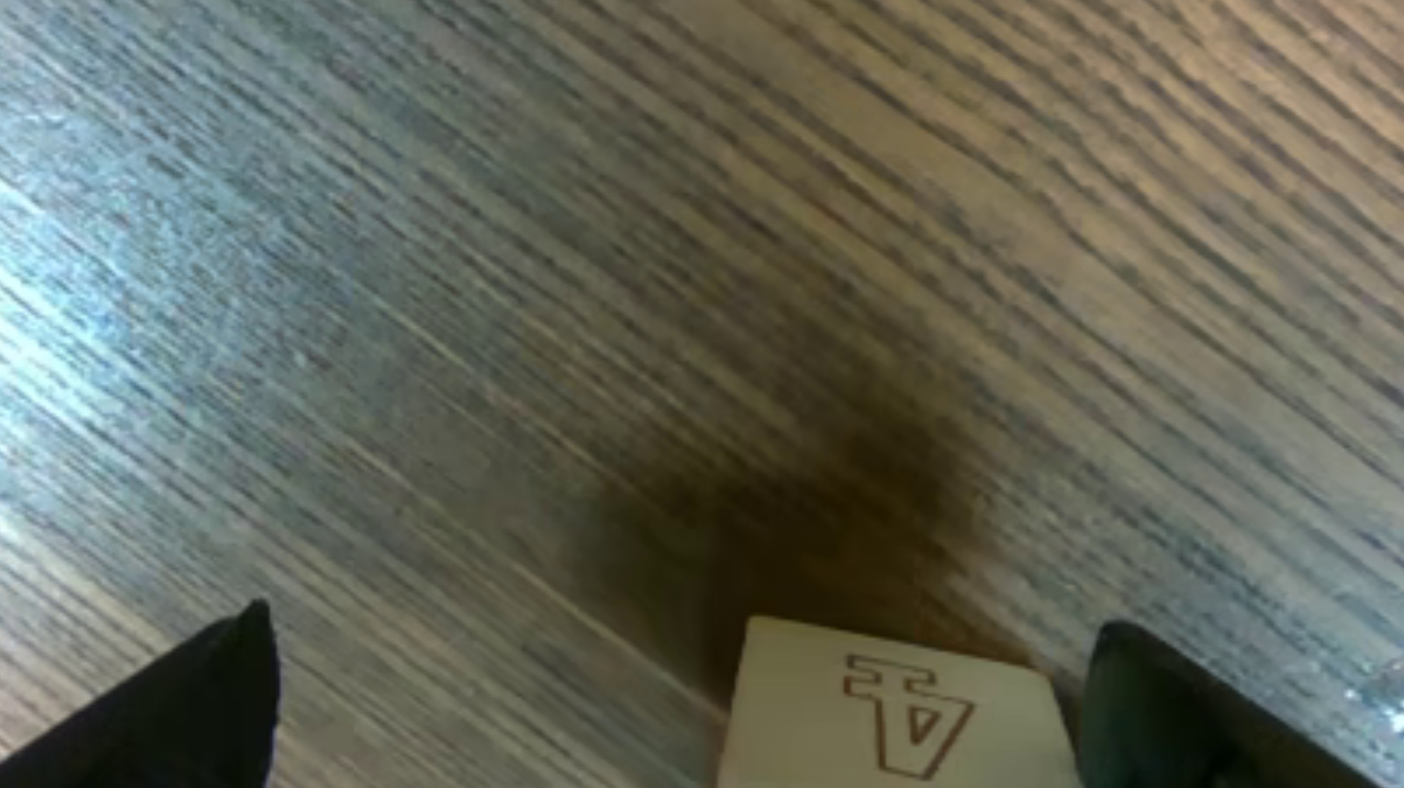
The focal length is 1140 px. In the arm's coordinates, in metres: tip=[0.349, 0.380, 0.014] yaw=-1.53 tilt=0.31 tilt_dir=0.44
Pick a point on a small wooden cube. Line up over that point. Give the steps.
Small wooden cube: at (894, 758)
Spot straight below the gripper: (706, 566)
Gap right in the image ≈ 0.019 m
Gap up in the image ≈ -0.007 m
Image right, in the arm's axes = (cos(yaw), sin(yaw)) = (cos(-1.53), sin(-1.53)) = (0.041, -0.999)
Image up, in the arm's axes = (-sin(yaw), cos(yaw)) = (0.999, 0.041)
Move = gap right × image right + gap up × image up = 0.019 × (0.041, -0.999) + (-0.007) × (0.999, 0.041) = (-0.006, -0.019) m
Target = tip + move = (0.349, 0.380) + (-0.006, -0.019) = (0.343, 0.361) m
Distance to move = √((-0.006)² + (-0.019)²) = 0.01992 m
Lined up before the move (within 0.02 m)? 0.01992 < 0.02, so yes
